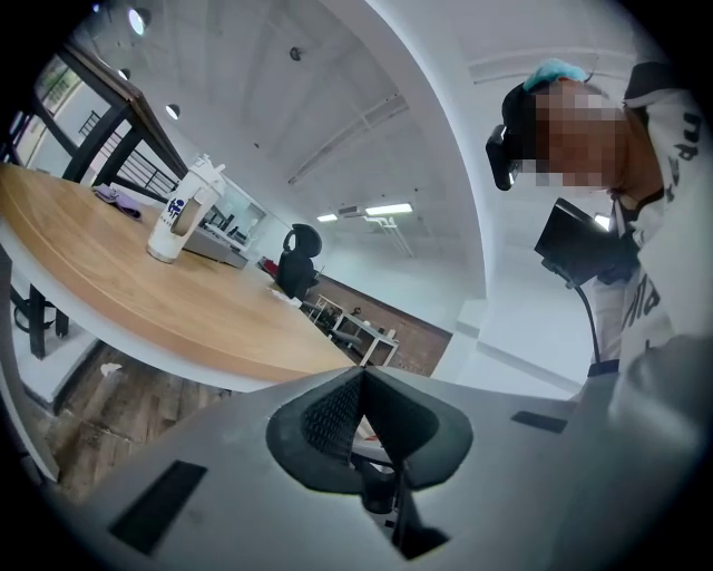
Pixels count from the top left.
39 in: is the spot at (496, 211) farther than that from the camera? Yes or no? Yes
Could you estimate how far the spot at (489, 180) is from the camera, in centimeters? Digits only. 148.6
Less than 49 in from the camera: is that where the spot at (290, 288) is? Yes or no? Yes
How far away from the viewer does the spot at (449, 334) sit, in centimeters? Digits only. 286.7
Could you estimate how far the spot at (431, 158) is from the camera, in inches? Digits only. 86.1
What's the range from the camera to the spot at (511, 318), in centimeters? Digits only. 216.3
